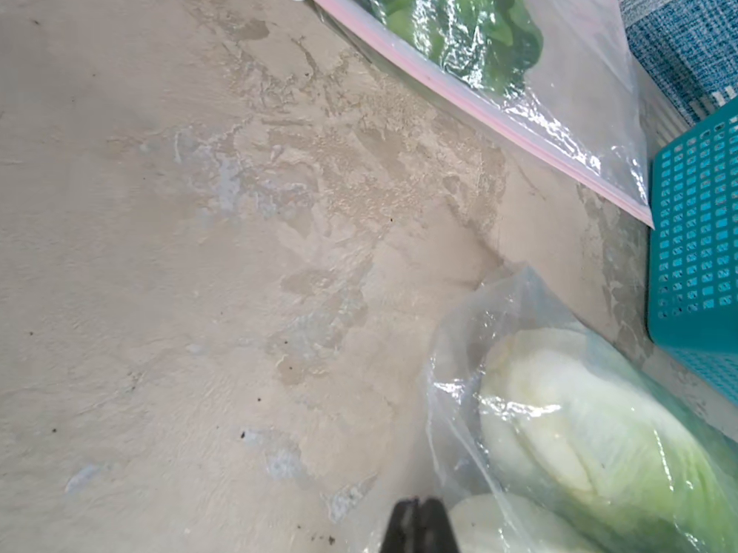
1. For the log: distance between the surface at (204, 293) and the surface at (479, 538) in centimetres?
15.4 centimetres.
2. what's the real distance the surface at (23, 391) to the surface at (208, 337)
(in centimetres)
6.0 centimetres.
3. How much more depth does the surface at (653, 136) have than the surface at (204, 293) in centimetres?
27.0 centimetres.
